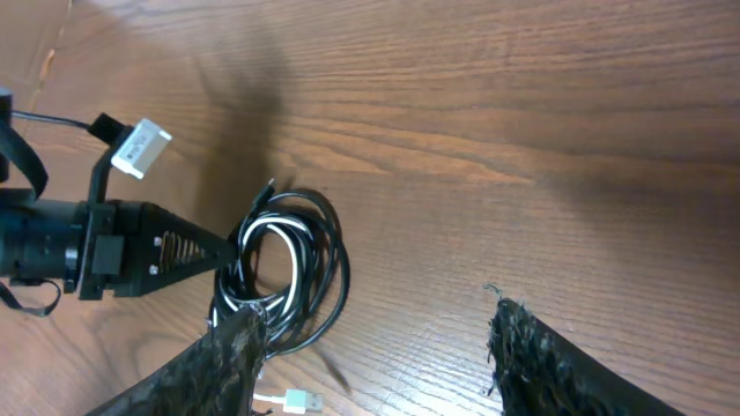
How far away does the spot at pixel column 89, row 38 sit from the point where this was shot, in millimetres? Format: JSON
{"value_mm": 690}

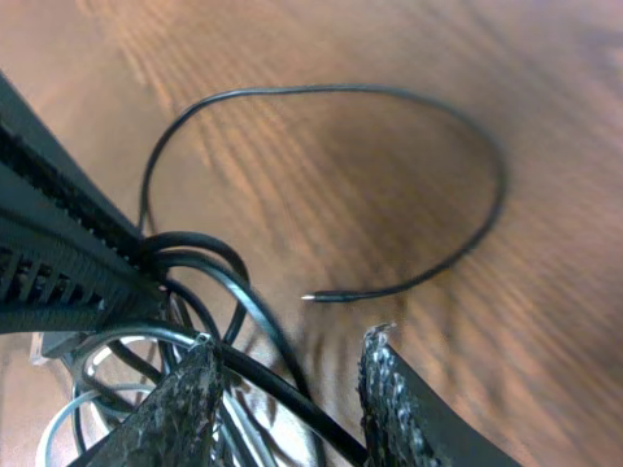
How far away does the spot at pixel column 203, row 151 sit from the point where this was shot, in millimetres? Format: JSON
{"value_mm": 342}

